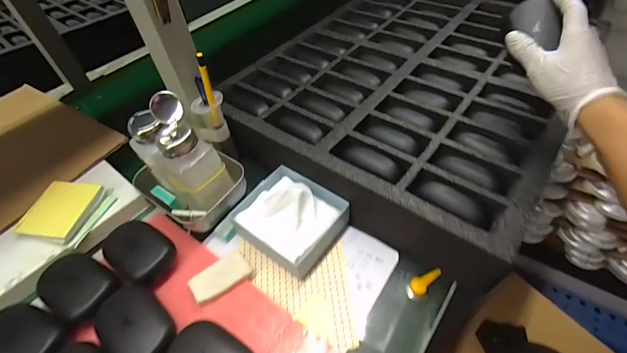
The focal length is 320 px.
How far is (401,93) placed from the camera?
1.458ft

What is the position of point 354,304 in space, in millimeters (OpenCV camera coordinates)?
(44, 137, 342)

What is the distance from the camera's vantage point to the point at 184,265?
37.1 cm

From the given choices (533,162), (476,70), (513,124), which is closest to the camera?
(533,162)

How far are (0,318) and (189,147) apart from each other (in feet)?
0.836

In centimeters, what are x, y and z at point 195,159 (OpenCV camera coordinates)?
(-13.0, -1.9, 35.0)

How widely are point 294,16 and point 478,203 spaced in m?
0.751

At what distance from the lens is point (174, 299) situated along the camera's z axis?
1.105 ft

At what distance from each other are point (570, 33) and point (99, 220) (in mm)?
558

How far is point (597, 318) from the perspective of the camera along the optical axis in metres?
0.912

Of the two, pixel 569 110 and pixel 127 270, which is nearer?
pixel 569 110

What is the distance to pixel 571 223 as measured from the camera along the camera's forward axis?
2.740 ft

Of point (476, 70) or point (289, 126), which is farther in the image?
point (476, 70)

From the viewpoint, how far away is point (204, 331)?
29.3cm

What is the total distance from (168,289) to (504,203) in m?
0.360

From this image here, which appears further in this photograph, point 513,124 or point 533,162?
point 513,124

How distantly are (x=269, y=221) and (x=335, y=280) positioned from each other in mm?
102

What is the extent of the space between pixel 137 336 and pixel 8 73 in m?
0.601

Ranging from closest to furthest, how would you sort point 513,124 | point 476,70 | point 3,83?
1. point 513,124
2. point 476,70
3. point 3,83

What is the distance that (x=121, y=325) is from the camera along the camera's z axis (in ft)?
1.009

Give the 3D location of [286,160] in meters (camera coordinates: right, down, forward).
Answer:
(-0.036, -0.021, 0.418)

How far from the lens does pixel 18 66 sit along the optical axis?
0.597 meters

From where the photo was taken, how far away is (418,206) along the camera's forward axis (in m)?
0.318
